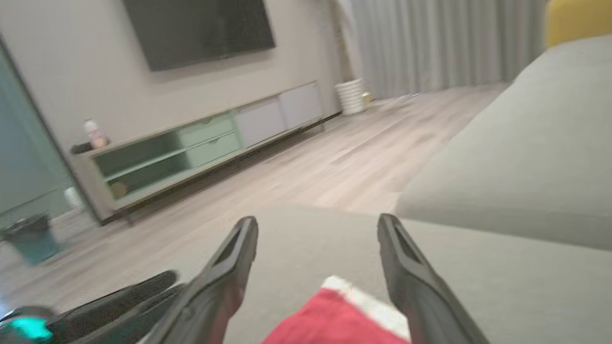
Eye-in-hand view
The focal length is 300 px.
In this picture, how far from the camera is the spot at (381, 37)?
384.2cm
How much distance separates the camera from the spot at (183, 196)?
221.8cm
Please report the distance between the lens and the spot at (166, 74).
230.4cm
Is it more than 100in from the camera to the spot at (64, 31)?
no
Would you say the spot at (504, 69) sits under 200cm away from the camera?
no
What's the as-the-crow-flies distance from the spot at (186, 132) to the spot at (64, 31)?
90.2cm
